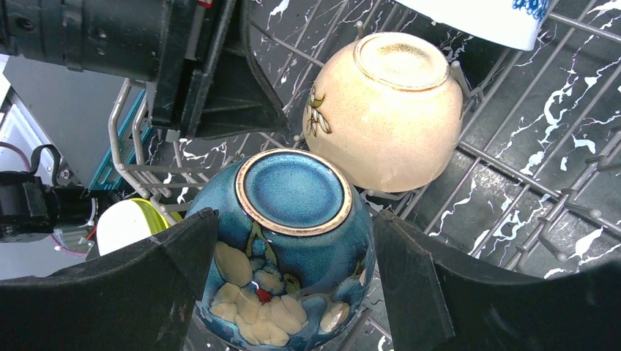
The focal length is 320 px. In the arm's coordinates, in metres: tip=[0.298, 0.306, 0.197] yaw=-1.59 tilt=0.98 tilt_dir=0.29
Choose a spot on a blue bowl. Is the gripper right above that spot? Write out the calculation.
Blue bowl: at (289, 242)
Going straight down, the gripper lands at: (294, 216)
Offset right in the picture ≈ 0.000 m
Offset up in the picture ≈ -0.011 m
Picture right, in the arm's axes = (cos(yaw), sin(yaw)) = (cos(-1.59), sin(-1.59)) = (-0.019, -1.000)
Picture up, in the arm's axes = (-sin(yaw), cos(yaw)) = (1.000, -0.019)
Move = offset right · picture right + offset up · picture up = 0.000 · (-0.019, -1.000) + (-0.011) · (1.000, -0.019) = (-0.011, 0.000) m
Target = tip + move = (0.298, 0.306) + (-0.011, 0.000) = (0.287, 0.306) m
Distance to move = √((-0.011)² + 0.000²) = 0.011 m
Lined up (within 0.02 m)? 0.011 < 0.02, so yes
